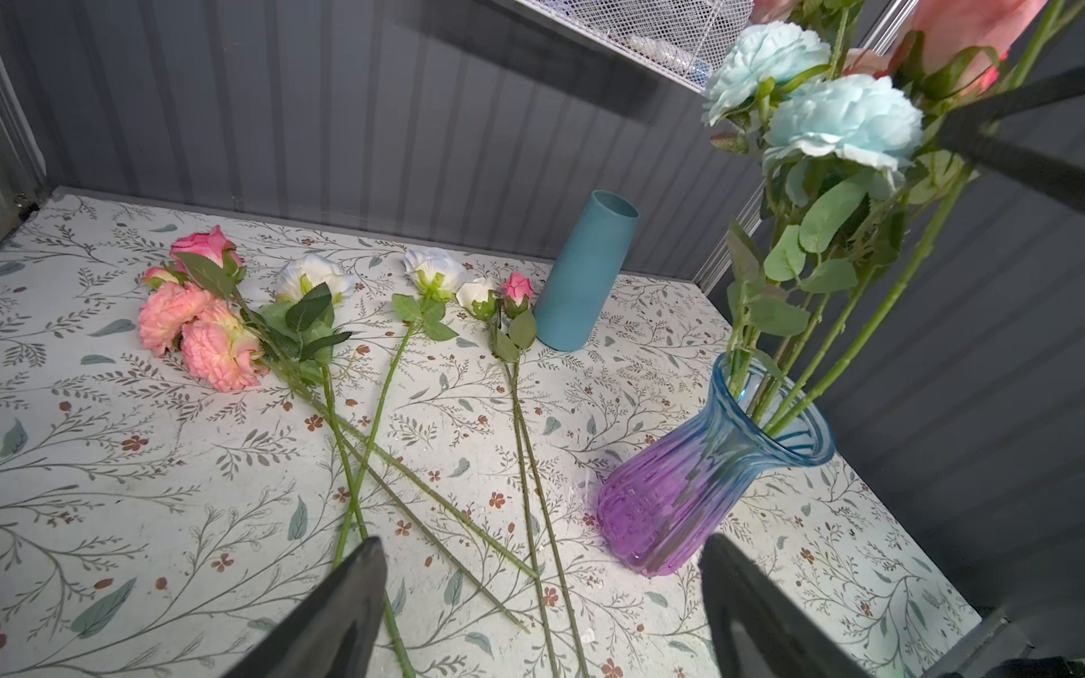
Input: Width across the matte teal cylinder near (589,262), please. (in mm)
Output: 83mm
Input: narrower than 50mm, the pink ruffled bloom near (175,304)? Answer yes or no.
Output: yes
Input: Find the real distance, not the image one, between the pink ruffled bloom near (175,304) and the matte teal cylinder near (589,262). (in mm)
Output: 435mm
